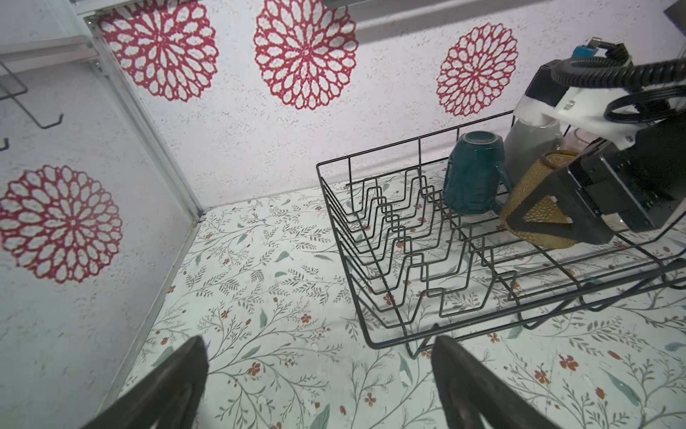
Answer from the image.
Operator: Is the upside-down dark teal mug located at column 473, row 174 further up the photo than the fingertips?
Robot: Yes.
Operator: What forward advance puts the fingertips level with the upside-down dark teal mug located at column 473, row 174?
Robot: Roughly 295 millimeters.
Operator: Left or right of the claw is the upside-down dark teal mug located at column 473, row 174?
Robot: Right.
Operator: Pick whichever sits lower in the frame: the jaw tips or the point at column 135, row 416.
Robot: The point at column 135, row 416.
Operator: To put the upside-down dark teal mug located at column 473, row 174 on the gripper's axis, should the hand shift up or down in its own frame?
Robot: Down.
